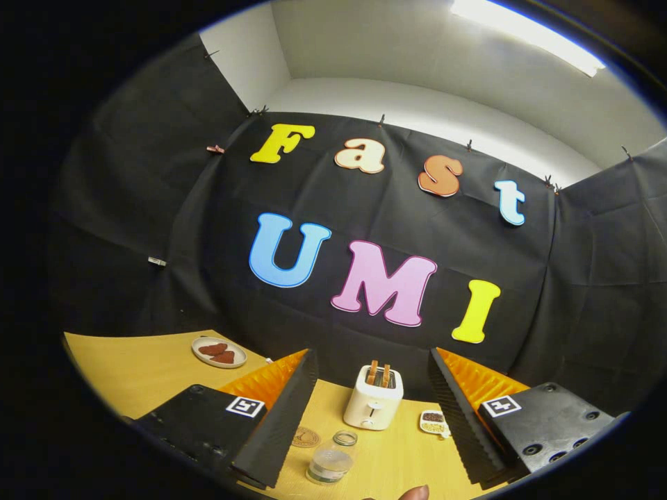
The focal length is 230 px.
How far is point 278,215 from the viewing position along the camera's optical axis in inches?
37.30

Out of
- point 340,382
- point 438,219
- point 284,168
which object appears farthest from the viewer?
point 284,168

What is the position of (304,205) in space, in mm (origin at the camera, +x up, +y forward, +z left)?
(216, 945, 126)

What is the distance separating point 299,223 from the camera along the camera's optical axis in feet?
3.032

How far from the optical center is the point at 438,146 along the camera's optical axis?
3.182 feet

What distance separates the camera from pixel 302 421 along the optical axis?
39.1cm

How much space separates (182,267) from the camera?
0.946 meters

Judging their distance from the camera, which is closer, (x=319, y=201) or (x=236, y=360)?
(x=236, y=360)

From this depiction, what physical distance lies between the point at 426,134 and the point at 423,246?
29.33 inches

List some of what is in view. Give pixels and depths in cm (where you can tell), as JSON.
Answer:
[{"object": "yellow wooden table", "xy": [134, 368]}, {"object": "clear glass cup", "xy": [330, 463]}, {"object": "small dish", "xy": [433, 420], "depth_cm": 44.3}, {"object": "plate", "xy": [218, 352], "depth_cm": 65.1}, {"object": "round brown coaster", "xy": [305, 437]}, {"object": "white toaster", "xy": [373, 398], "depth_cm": 39.7}]

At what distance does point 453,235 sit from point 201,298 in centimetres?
116.8

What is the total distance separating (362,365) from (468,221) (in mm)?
793

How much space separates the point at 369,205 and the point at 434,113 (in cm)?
93.4

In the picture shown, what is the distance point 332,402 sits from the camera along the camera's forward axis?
51.6 cm

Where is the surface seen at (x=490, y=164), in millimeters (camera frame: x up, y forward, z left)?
(534, 898, -783)

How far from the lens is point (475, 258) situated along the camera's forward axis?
77.4cm

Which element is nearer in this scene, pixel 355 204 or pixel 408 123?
pixel 355 204

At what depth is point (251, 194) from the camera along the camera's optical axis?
3.311ft
